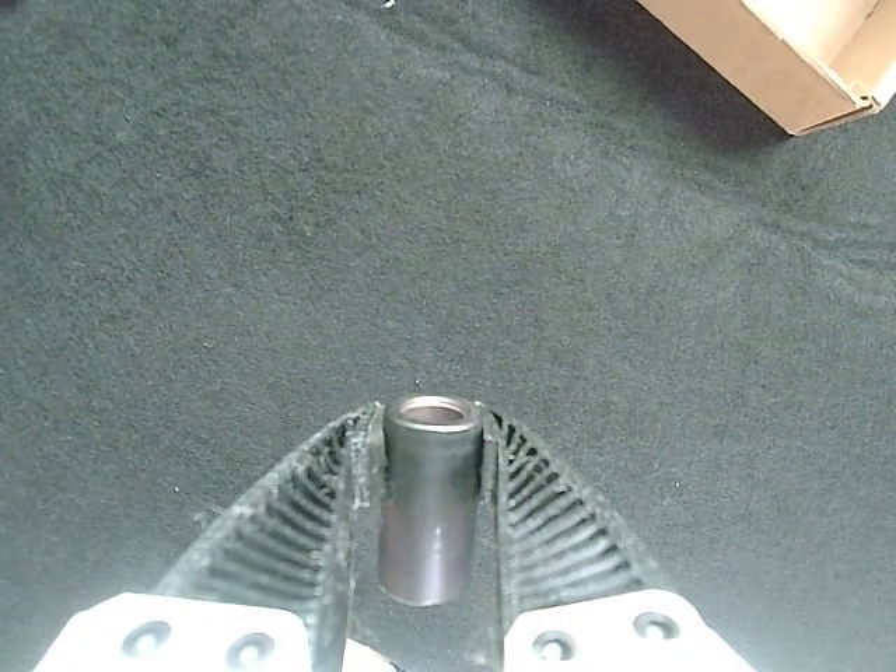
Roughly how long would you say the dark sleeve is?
Roughly 0.043 m at its longest.
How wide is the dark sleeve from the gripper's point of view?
Probably around 0.019 m.
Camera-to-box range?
That's 0.214 m.
